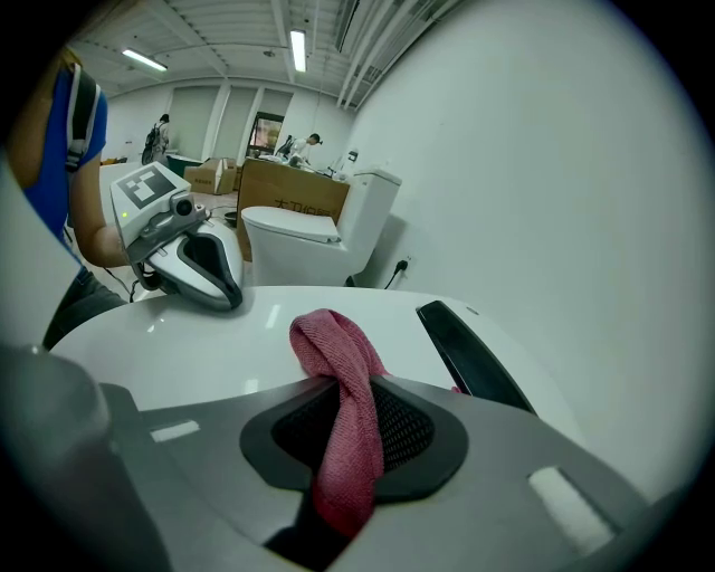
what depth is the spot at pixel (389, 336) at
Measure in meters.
0.171 meters
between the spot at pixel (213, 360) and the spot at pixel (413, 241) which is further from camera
The spot at pixel (413, 241)
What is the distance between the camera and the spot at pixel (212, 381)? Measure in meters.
0.090 meters
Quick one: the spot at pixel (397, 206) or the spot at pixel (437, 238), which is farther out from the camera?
The spot at pixel (397, 206)
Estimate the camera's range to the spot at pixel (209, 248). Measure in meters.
0.147 meters
